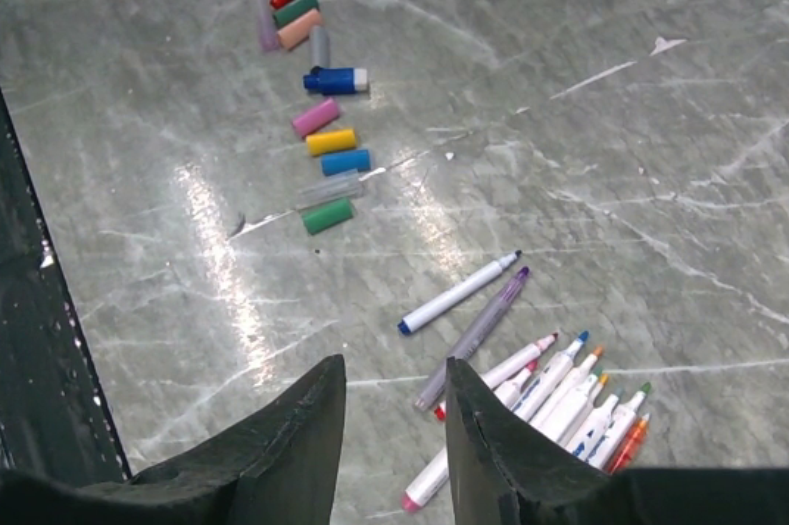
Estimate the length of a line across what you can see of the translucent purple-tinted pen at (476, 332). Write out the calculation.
Actual size ~ 10.6 cm
Edges: (416, 407), (528, 269)
Size in pixels = sqrt((528 - 416)**2 + (407 - 269)**2) = 178 px
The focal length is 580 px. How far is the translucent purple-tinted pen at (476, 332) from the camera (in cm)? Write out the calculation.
Depth = focal length * actual size / size in pixels = 580 * 10.6 / 178 = 34.5 cm
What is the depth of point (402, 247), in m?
0.359
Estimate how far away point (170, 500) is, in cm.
5.6
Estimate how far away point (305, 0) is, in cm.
38.1
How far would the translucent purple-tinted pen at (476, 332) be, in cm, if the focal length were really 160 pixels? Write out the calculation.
Depth = focal length * actual size / size in pixels = 160 * 10.6 / 178 = 9.5 cm
